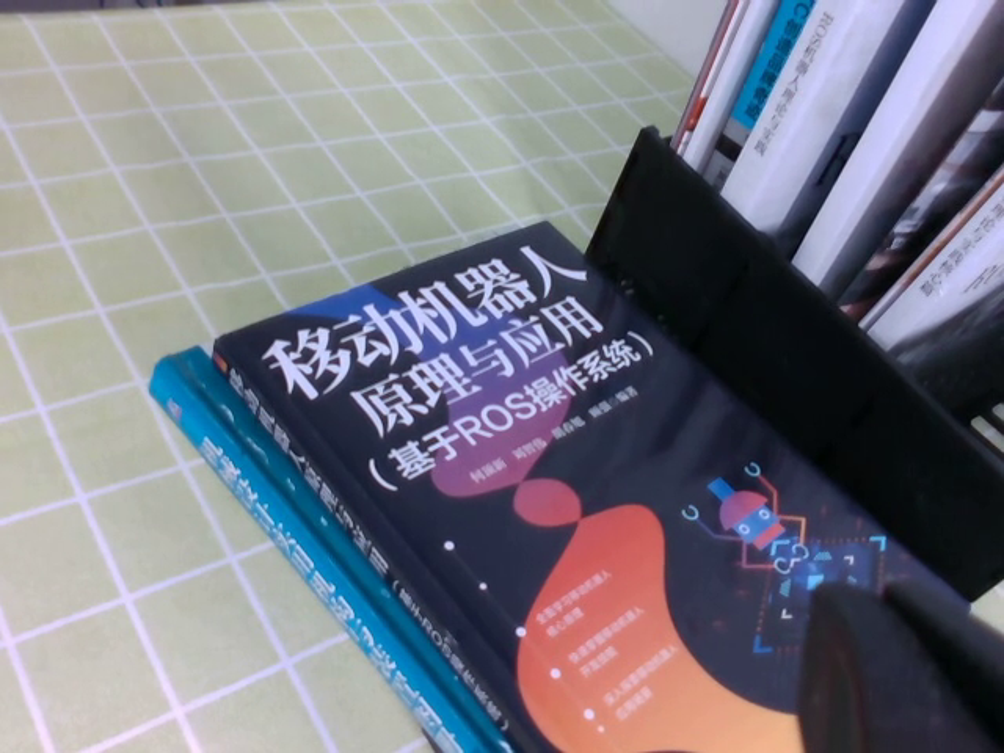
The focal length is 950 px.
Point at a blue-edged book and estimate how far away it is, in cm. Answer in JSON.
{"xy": [284, 502], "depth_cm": 32.9}
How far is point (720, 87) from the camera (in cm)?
41.9
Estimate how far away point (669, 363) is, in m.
0.403
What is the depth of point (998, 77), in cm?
35.9
